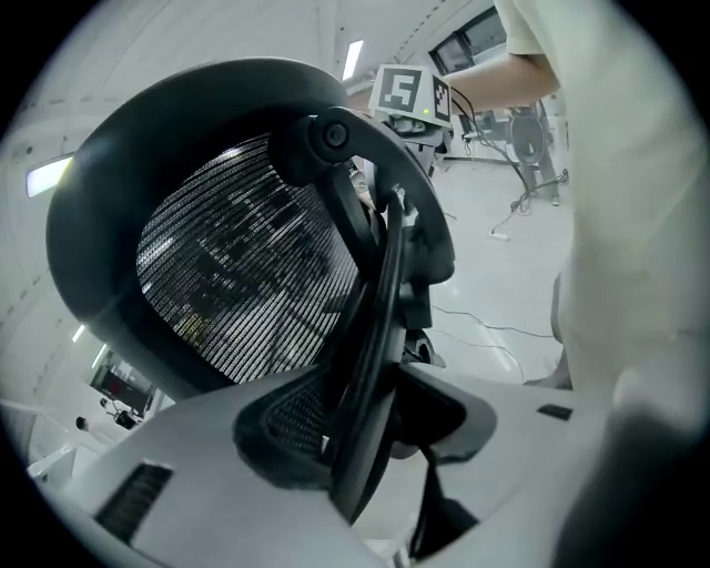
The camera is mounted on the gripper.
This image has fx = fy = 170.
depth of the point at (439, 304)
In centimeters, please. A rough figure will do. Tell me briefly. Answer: In camera coordinates, the point at (439, 304) has a depth of 123 centimetres.
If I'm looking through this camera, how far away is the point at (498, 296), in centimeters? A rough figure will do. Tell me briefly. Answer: The camera sees the point at (498, 296) at a depth of 99 centimetres.
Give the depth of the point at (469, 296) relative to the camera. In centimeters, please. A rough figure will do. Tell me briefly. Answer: The camera is separated from the point at (469, 296) by 113 centimetres.
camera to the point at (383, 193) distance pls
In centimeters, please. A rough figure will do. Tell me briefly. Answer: The point at (383, 193) sits 25 centimetres from the camera.
